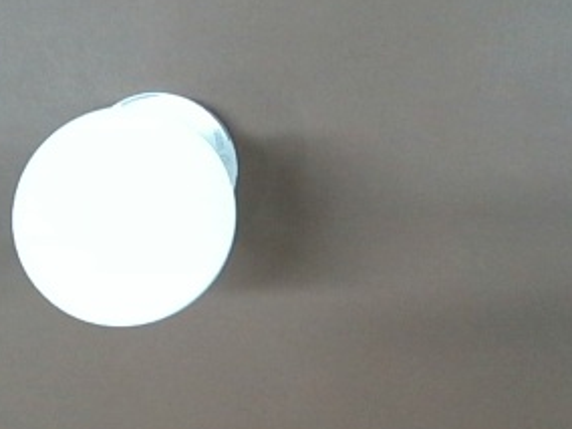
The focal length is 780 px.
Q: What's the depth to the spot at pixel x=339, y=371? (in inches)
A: Its depth is about 25.4 inches.
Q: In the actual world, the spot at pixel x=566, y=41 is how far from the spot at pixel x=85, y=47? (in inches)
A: Around 14.6 inches.
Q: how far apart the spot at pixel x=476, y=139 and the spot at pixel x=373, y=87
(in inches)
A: I get 3.6 inches.
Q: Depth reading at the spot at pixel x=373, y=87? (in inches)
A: 24.4 inches from the camera.
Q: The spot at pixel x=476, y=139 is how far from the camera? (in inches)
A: The depth is 24.7 inches.
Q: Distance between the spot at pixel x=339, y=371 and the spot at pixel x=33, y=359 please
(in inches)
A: Looks like 10.1 inches.
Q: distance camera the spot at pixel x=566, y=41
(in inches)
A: Its depth is about 24.4 inches.
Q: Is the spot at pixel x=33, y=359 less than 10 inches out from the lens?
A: Nope
